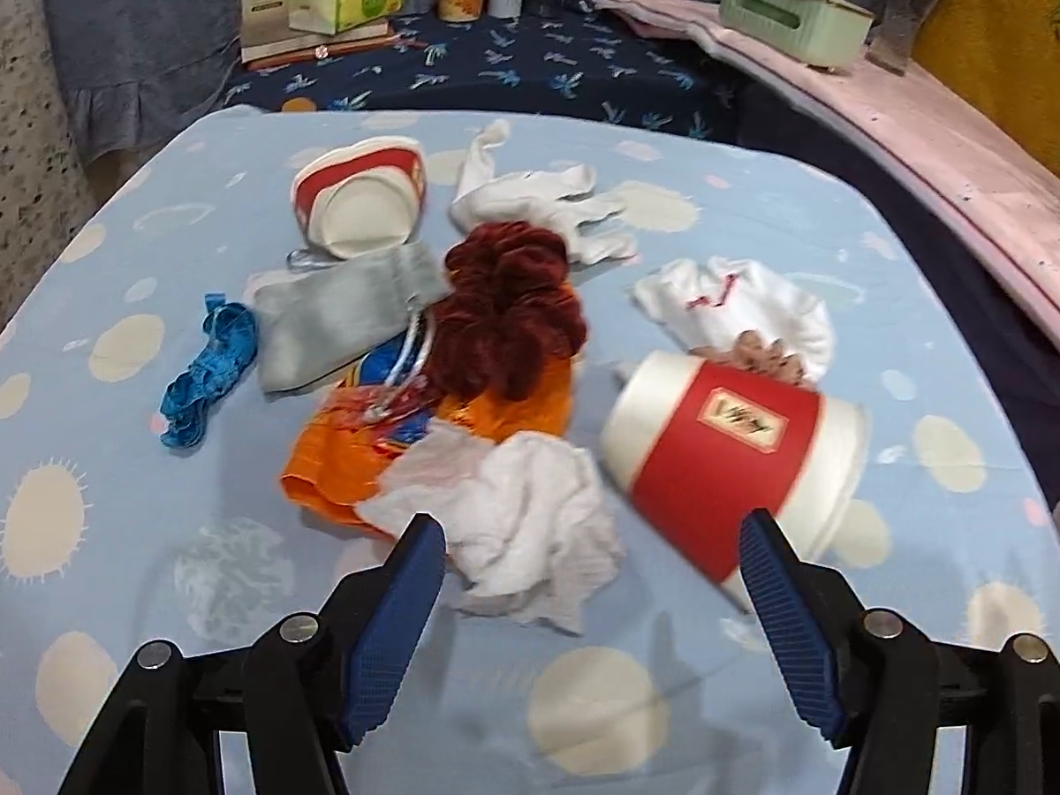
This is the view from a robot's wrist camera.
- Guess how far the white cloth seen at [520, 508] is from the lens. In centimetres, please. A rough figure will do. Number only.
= 16
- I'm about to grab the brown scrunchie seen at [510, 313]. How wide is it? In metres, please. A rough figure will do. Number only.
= 0.06
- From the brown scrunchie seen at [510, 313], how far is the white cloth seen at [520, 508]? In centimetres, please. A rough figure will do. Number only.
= 8
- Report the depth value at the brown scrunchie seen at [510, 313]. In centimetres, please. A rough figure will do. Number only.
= 21
